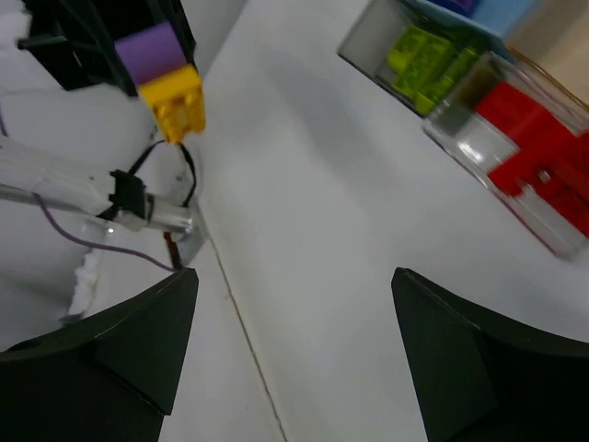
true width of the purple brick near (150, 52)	32 millimetres.
